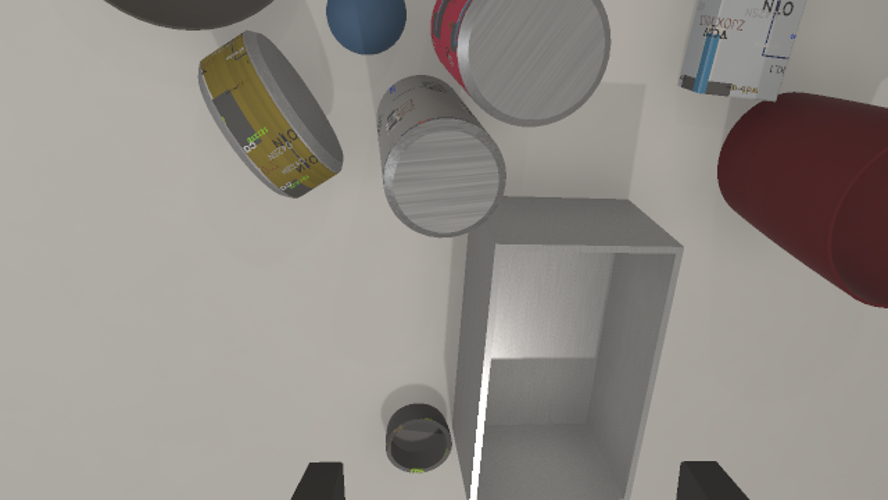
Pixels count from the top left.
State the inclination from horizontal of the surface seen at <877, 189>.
87 degrees
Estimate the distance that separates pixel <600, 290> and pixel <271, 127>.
25.5 cm
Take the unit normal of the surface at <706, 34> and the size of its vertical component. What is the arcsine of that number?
1 degree
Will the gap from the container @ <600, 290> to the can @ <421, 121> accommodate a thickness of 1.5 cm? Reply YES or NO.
YES
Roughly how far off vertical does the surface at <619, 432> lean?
0 degrees
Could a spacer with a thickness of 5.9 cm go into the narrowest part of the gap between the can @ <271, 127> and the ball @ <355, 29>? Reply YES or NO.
NO
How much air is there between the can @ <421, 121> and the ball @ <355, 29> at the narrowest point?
2.0 cm
